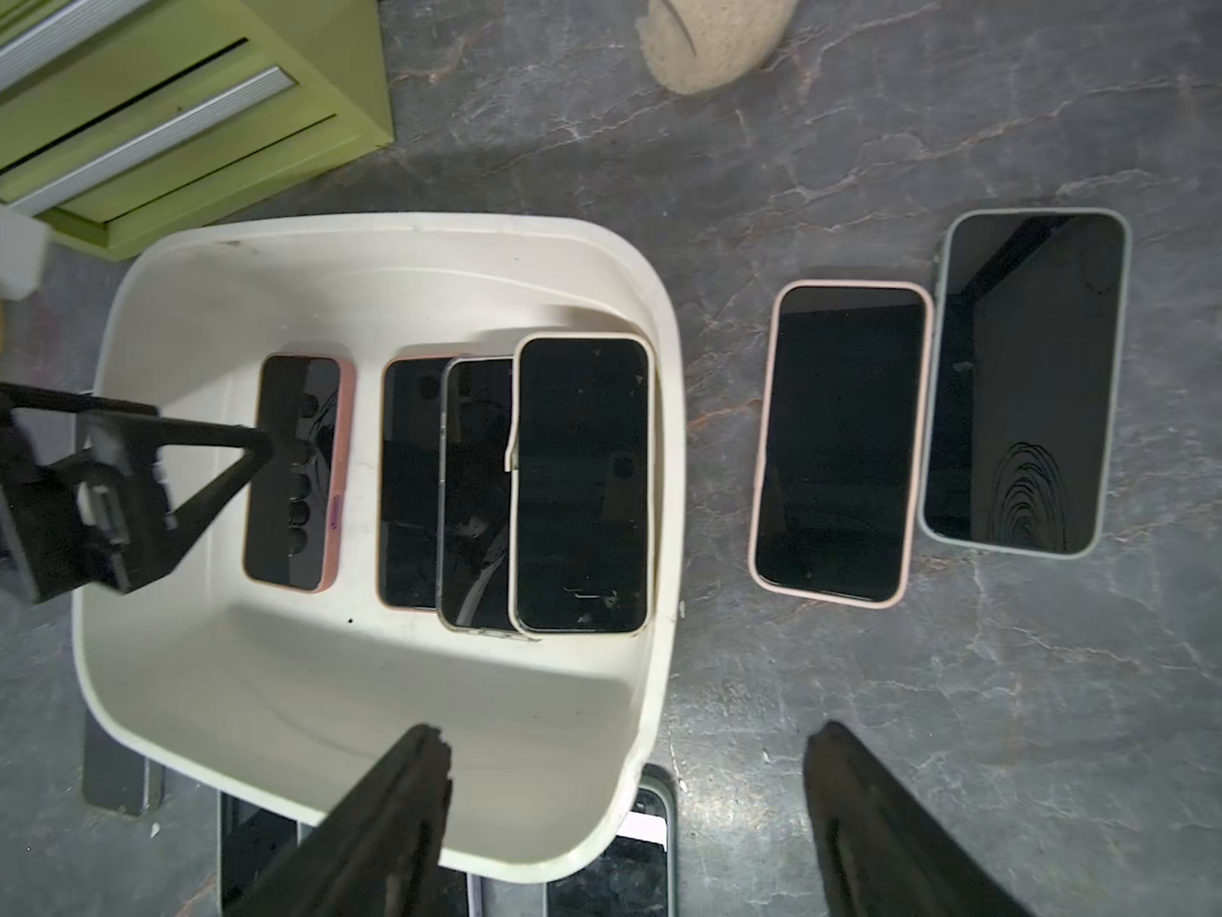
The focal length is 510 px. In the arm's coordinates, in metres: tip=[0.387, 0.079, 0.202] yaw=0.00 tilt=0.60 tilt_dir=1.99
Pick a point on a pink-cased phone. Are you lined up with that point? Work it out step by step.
Pink-cased phone: pixel (297, 472)
Spot straight below the gripper: (725, 586)
Error right in the image ≈ -0.286 m
Error up in the image ≈ 0.058 m
Image right, in the arm's axes = (cos(yaw), sin(yaw)) = (cos(0.00), sin(0.00)) = (1.000, 0.000)
Image up, in the arm's axes = (-sin(yaw), cos(yaw)) = (0.000, 1.000)
Move = error right * image right + error up * image up = -0.286 * (1.000, 0.000) + 0.058 * (0.000, 1.000) = (-0.286, 0.058) m
Goal = tip + move = (0.387, 0.079) + (-0.286, 0.058) = (0.101, 0.137) m
Distance to move = sqrt((-0.286)^2 + 0.058^2) = 0.292 m
Lined up (within 0.02 m)? 0.292 >= 0.02, so no
